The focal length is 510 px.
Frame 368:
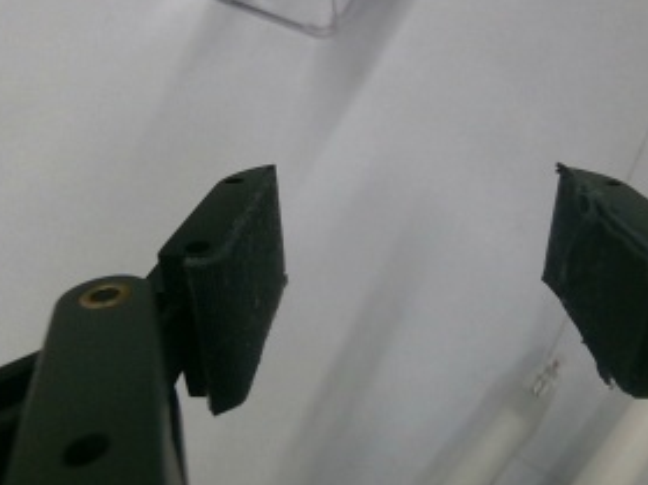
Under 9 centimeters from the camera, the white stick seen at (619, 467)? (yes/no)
No
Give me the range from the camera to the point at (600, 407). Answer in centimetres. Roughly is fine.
15 centimeters
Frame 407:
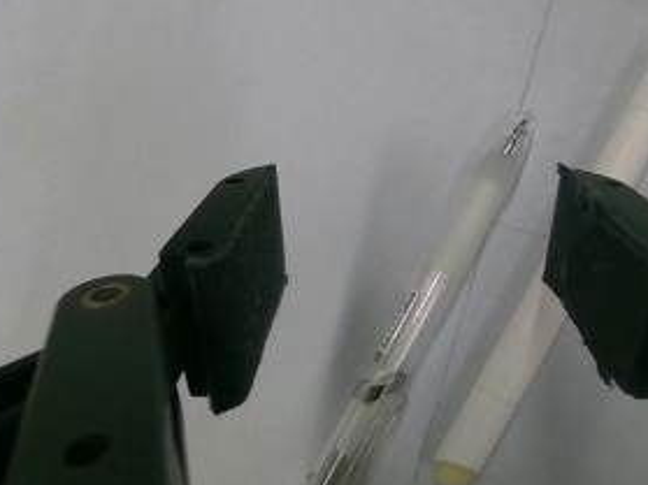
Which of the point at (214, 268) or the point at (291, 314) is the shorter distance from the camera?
The point at (214, 268)
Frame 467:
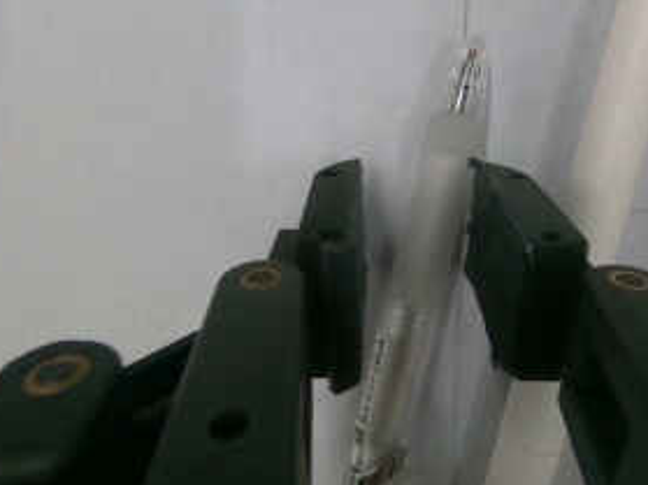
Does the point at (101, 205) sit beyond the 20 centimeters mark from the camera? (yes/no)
No
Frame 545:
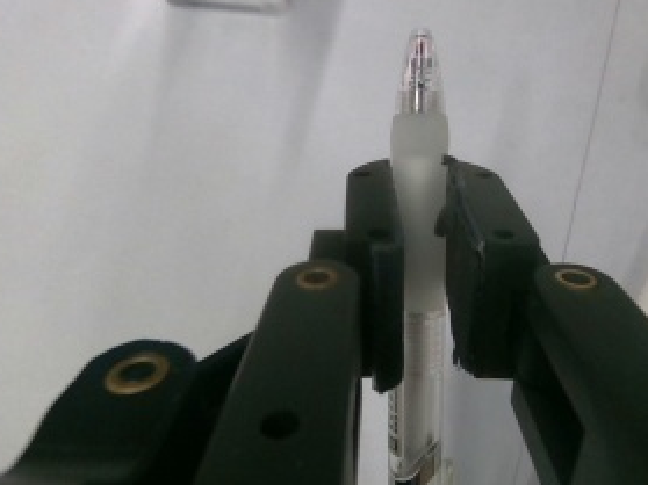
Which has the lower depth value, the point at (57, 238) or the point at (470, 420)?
The point at (470, 420)
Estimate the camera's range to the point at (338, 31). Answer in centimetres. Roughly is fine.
21 centimeters
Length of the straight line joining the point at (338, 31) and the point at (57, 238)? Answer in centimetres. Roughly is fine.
14 centimeters
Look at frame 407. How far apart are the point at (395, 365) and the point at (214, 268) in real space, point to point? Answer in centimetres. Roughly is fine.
8 centimeters
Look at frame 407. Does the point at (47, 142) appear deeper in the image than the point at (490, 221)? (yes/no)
Yes
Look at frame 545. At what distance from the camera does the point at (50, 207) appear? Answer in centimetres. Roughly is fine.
22 centimeters
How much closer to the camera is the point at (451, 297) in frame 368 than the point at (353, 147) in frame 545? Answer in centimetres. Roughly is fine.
3 centimeters
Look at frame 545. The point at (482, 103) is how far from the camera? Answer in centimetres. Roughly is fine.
19 centimeters
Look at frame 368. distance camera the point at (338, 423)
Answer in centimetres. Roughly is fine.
16 centimeters
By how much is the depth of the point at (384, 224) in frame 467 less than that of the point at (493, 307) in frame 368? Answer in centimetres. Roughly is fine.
6 centimeters
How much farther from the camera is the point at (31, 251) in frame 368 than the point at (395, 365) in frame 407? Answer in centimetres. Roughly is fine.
5 centimeters
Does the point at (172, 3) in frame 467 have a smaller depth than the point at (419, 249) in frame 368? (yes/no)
Yes
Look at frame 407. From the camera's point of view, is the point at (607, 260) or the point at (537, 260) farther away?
The point at (537, 260)
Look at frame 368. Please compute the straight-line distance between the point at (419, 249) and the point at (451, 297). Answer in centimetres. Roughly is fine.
2 centimeters
